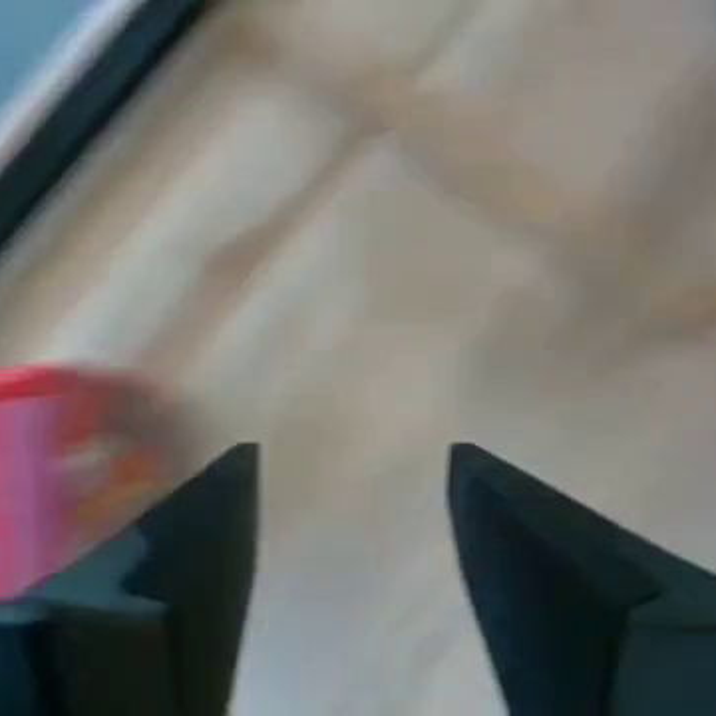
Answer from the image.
Give the horizontal offset in the image from the fingertips to the red cereal box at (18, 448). Measure in cm. Answer in JSON. Positive means left. -> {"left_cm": 7.6}
Suppose you drive the end effector forward by 2 centimeters. Would you still come up short of the red cereal box? Answer in JSON. -> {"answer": true}
